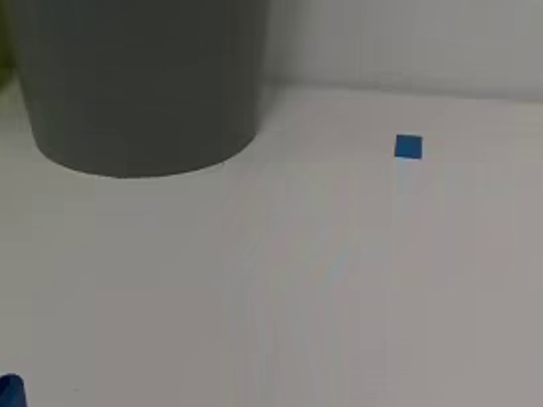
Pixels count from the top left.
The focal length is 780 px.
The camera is 23.0 centimetres above the table.
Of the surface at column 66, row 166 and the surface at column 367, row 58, the surface at column 367, row 58 is higher.
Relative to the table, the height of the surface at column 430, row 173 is 0.0 centimetres.
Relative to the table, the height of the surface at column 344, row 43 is 3.8 centimetres.
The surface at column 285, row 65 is 1.6 centimetres above the table.
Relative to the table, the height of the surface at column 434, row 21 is 6.1 centimetres.
